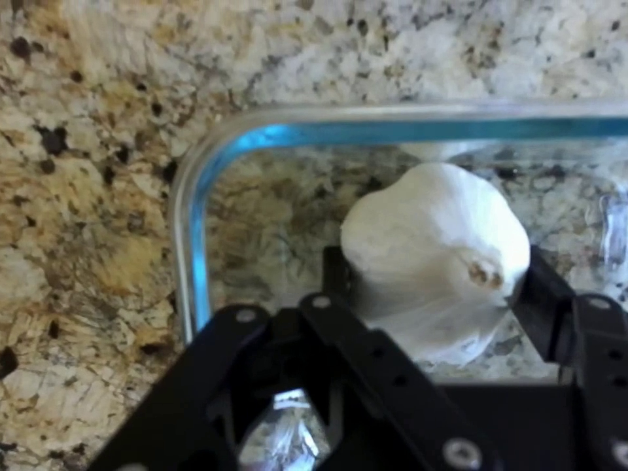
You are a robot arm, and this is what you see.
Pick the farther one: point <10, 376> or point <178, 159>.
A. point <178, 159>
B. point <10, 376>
B.
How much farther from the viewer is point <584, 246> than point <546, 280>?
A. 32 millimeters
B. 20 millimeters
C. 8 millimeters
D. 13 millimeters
A.
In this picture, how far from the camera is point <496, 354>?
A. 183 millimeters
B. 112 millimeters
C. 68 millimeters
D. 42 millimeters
A.
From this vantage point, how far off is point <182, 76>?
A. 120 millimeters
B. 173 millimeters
B.
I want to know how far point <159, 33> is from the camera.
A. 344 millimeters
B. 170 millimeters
B.
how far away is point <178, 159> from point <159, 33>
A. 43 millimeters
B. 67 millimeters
A.
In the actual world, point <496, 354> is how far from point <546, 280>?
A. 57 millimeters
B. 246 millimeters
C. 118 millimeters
A.
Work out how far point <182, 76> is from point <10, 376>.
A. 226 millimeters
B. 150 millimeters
B.
